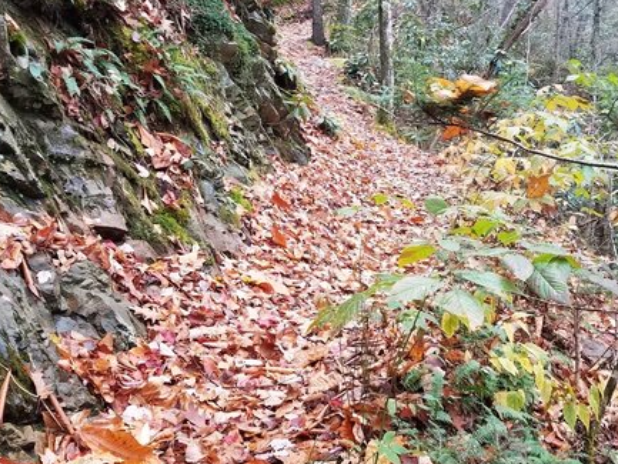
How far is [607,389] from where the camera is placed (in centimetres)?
370

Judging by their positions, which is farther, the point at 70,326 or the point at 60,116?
the point at 60,116

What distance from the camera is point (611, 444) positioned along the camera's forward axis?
12.3 ft

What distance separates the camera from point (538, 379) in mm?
3007

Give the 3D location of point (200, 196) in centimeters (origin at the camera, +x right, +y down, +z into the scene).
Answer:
(-93, -31, 550)

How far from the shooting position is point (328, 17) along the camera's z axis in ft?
63.2

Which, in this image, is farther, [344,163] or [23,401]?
[344,163]

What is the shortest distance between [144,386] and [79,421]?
46cm

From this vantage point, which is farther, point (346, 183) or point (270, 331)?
point (346, 183)

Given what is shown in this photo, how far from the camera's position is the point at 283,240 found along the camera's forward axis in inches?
225

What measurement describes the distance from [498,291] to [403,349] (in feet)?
3.74

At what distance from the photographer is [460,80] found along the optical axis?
81.4 inches

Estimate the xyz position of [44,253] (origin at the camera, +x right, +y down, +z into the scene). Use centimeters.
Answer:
(-146, 12, 358)

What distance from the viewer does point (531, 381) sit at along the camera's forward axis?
11.4ft

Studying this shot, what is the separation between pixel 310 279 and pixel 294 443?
2253 mm

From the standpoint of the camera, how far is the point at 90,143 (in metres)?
4.60

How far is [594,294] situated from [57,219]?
3.38 m

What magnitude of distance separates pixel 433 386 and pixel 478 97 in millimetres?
1707

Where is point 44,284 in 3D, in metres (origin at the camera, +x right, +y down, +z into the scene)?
(-1.41, 0.28, 3.45)

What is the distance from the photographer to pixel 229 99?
7382 millimetres

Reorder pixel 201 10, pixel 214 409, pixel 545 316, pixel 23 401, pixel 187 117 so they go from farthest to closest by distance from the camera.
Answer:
pixel 201 10
pixel 187 117
pixel 545 316
pixel 214 409
pixel 23 401

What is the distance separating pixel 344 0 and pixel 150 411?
54.2 feet

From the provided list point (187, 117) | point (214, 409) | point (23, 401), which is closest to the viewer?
point (23, 401)
